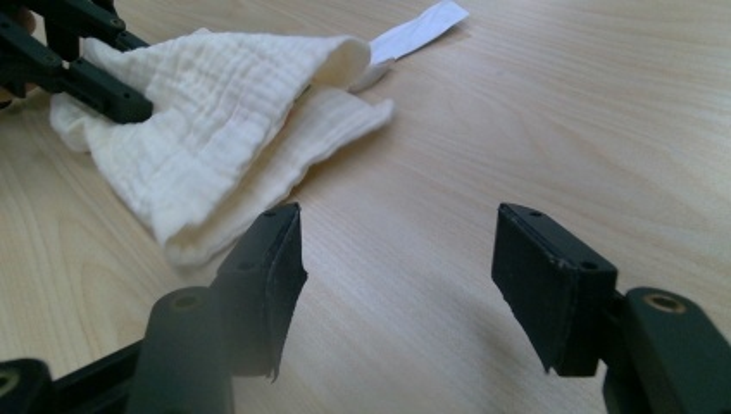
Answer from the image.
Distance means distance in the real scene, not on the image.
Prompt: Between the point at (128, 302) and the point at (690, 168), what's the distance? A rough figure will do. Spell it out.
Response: Nine inches

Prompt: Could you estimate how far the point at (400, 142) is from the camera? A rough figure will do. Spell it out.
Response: Seven inches

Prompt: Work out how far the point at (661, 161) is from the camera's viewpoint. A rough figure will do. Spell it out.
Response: Six inches

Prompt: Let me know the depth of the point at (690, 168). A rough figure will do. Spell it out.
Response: Six inches

